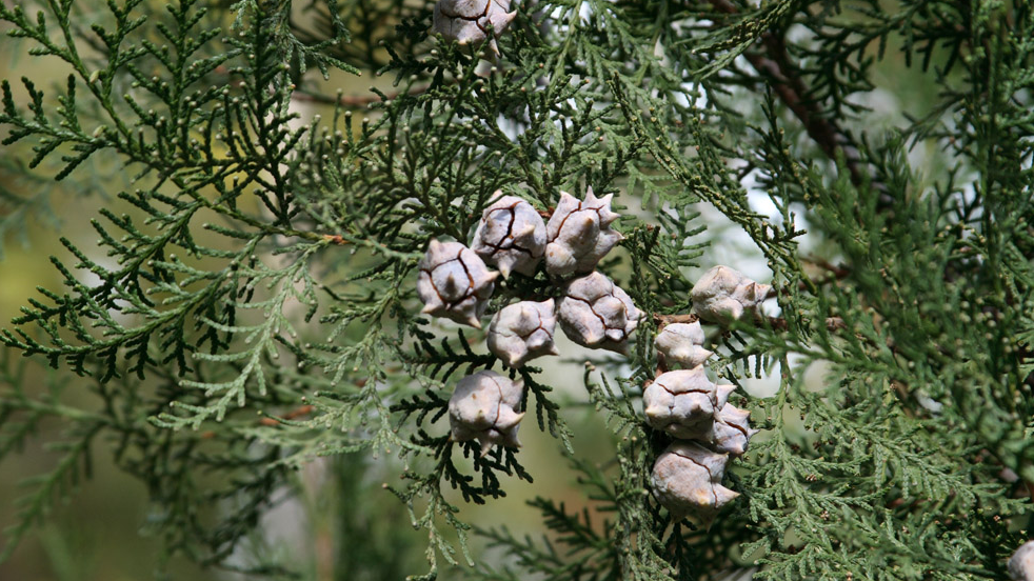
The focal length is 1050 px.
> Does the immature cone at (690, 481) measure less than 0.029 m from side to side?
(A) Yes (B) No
A
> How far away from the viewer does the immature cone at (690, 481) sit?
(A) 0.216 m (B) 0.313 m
A
